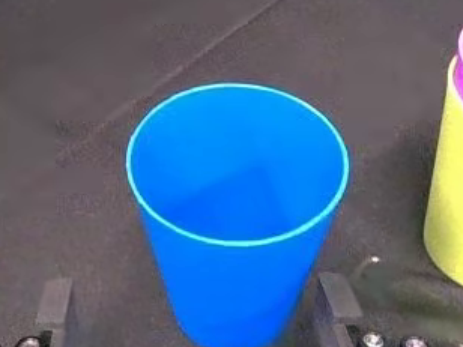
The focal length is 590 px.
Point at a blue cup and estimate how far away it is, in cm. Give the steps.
Pixel: (236, 167)
Endpoints: (210, 86), (289, 316)
Size in pixels = √((289 − 210)² + (316 − 86)²) = 243 px
Physical size ≈ 8.2 cm
Distance from the camera = focal length × physical size ÷ size in pixels = 590 × 8.2 ÷ 243 = 19.9 cm
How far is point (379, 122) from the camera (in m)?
0.295
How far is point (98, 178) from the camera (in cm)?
27.8
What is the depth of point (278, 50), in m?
0.343
